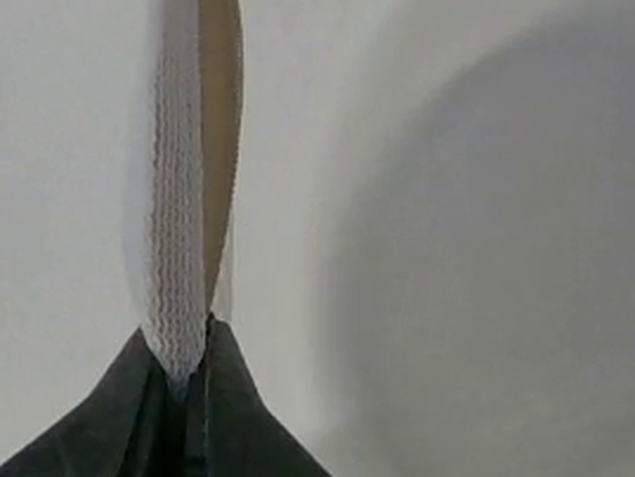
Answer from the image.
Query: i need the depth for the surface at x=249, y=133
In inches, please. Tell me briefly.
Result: The distance between the lens and the surface at x=249, y=133 is 13.3 inches.
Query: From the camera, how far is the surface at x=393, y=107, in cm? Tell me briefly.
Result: The surface at x=393, y=107 lies at roughly 29.3 centimeters from the camera.
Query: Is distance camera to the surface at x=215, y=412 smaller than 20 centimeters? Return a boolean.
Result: True
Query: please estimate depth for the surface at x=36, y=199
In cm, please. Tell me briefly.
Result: The surface at x=36, y=199 has a depth from the camera of 44.3 centimeters.
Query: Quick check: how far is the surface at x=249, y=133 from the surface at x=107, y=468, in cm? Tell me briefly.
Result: Measured in 3D, the distance from the surface at x=249, y=133 to the surface at x=107, y=468 is 26.1 centimeters.
